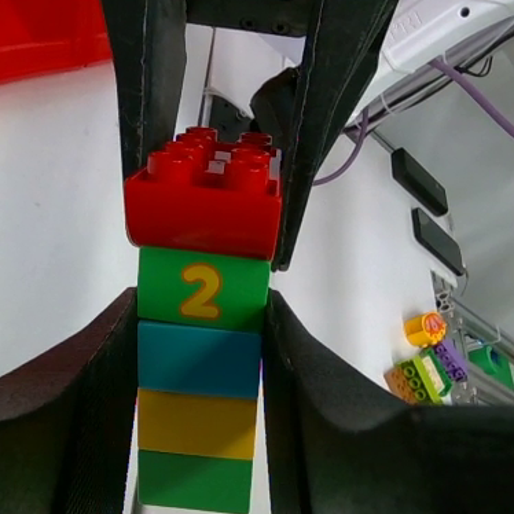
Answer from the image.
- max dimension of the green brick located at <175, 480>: 32 mm.
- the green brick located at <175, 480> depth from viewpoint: 150 mm.
